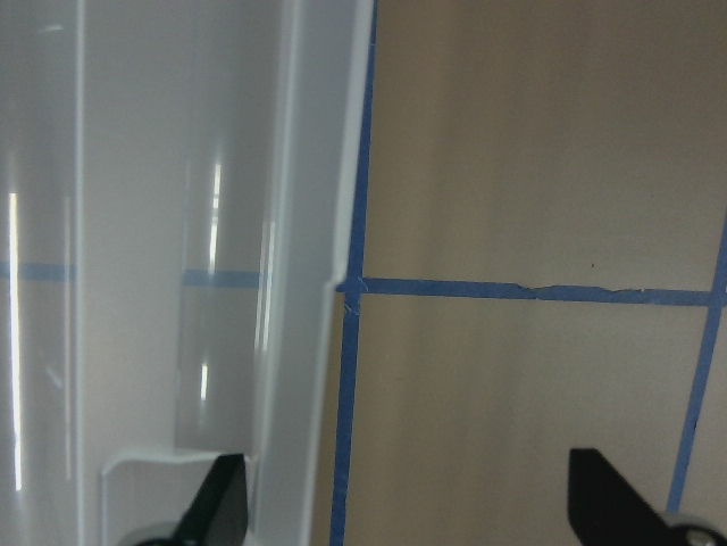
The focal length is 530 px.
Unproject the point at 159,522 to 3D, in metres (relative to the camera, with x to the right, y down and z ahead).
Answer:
(-0.135, 0.163, 0.344)

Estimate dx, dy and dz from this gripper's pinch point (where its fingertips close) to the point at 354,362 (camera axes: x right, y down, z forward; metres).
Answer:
(-0.019, -0.002, 0.171)

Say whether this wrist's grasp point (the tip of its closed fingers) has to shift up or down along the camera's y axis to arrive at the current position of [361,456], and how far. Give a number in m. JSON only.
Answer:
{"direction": "down", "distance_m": 0.062}

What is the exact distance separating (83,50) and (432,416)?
0.29m

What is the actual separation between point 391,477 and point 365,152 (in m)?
0.21

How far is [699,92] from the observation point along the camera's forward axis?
0.31 metres

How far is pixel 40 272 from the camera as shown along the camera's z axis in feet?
0.99

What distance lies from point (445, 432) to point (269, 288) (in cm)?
14.9

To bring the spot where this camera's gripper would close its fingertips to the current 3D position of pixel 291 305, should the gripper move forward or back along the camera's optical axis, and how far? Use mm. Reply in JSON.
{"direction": "forward", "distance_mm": 159}

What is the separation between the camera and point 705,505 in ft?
1.24

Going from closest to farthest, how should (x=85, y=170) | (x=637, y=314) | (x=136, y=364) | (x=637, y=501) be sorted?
1. (x=637, y=501)
2. (x=85, y=170)
3. (x=136, y=364)
4. (x=637, y=314)

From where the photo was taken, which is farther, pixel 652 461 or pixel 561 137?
pixel 652 461

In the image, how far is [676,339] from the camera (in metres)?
0.35

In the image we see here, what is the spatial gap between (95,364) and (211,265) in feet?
0.31

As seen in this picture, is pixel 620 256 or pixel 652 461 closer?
pixel 620 256

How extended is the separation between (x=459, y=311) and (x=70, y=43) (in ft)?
0.86

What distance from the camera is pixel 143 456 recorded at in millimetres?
333

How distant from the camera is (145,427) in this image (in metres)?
0.33

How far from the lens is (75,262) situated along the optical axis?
30.2 cm

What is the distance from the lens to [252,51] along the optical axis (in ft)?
0.94

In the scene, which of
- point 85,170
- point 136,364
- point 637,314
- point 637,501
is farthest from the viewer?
point 637,314

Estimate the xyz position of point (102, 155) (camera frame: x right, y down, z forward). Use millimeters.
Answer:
(-145, -65, 291)

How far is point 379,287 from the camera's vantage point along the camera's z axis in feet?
1.05

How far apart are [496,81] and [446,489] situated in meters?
0.26

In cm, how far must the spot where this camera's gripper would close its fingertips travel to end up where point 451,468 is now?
21.2

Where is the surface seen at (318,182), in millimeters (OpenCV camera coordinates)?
(-27, -52, 305)

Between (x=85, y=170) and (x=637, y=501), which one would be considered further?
(x=85, y=170)
